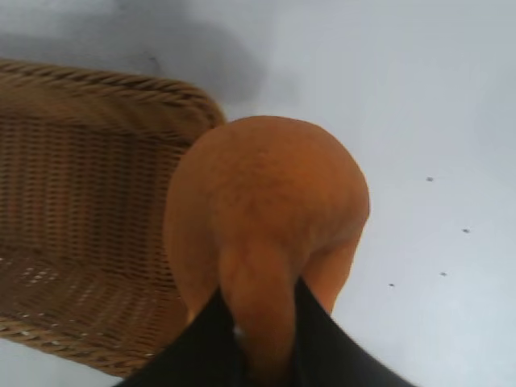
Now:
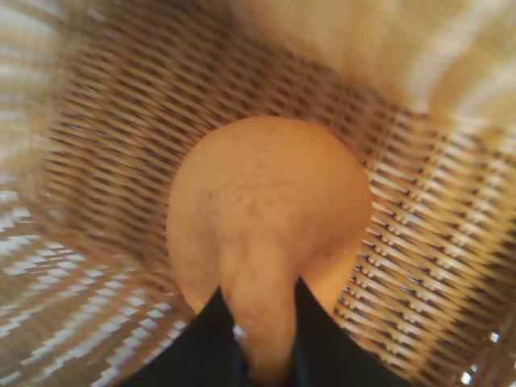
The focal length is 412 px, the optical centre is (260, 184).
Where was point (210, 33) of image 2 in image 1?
[59, 123]
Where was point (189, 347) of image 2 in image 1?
on the gripper
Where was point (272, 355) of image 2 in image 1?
moved
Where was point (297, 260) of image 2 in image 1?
moved
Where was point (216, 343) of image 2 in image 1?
on the gripper
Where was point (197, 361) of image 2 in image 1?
on the gripper
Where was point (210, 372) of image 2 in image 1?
on the gripper
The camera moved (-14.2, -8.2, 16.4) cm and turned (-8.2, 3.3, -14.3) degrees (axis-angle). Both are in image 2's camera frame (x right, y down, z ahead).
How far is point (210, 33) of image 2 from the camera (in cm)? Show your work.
Match in image 1: (59, 123)
Lens distortion: small
With the camera's turn undone = (59, 123) rotated by (8.2, -3.3, 14.3) degrees = (50, 4)
Disparity in x = 50 − 210 = -160 px
Pixels from centre = 50 − 260 = -210 px
Depth = (focal length × move right − pixels from centre × move ahead) / disparity = (412 × (-14.2) − (-210) × 16.4) / (-160) = (-5850.4 − (-3444)) / (-160) = -2406.4 / (-160) = 15.0 cm
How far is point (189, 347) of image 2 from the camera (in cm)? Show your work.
Match in image 1: it moves with the camera, so can't triangulate
Depth ≈ 7.5 cm
